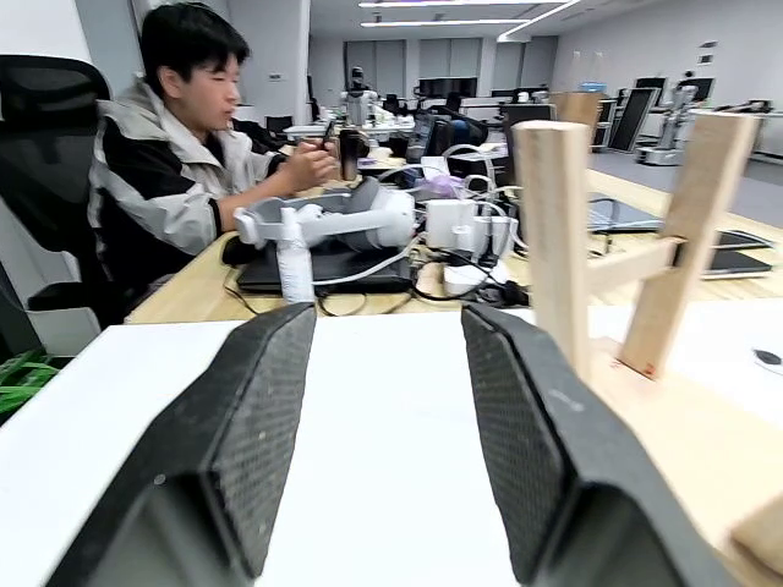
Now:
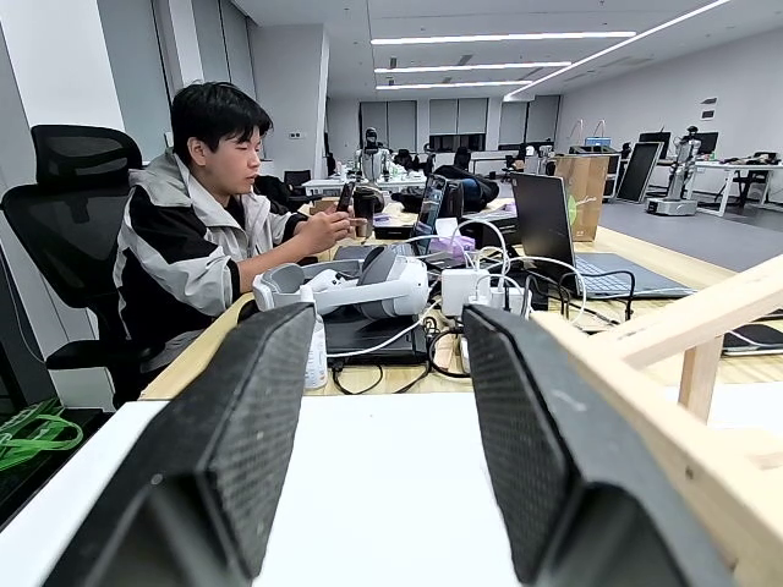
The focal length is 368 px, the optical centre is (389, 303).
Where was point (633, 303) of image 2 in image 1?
[612, 236]
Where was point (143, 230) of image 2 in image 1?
[117, 165]
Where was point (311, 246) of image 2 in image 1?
[294, 184]
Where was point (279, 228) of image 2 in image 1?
[260, 168]
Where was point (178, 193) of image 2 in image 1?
[151, 126]
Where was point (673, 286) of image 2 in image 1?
[652, 219]
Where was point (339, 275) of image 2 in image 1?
[324, 210]
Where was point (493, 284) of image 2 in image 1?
[478, 213]
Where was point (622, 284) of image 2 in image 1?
[603, 218]
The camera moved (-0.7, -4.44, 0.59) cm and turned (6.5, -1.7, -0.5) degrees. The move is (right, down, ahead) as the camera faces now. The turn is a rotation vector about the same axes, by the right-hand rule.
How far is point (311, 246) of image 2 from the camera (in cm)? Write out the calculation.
Match in image 1: (294, 184)
Lens distortion: small
With the camera's turn undone = (294, 184) rotated by (-6.5, 1.7, 0.5) degrees = (309, 229)
Disparity in y = 229 - 246 = -17 px
Pixels from centre = 229 - 303 = -74 px
Depth = (focal length * move down - pixels from centre * move ahead) / disparity = (368 * (-4.44) - (-74) * 0.59) / (-17) = (-1633.92 - (-43.66)) / (-17) = -1590.26 / (-17) = 93.5 cm
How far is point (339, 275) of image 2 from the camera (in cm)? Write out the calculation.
Match in image 1: (324, 210)
Lens distortion: small
With the camera's turn undone = (324, 210) rotated by (-6.5, 1.7, 0.5) degrees = (337, 253)
Disparity in y = 253 - 275 = -22 px
Pixels from centre = 253 - 303 = -50 px
Depth = (focal length * move down - pixels from centre * move ahead) / disparity = (368 * (-4.44) - (-50) * 0.59) / (-22) = (-1633.92 - (-29.5)) / (-22) = -1604.42 / (-22) = 72.9 cm
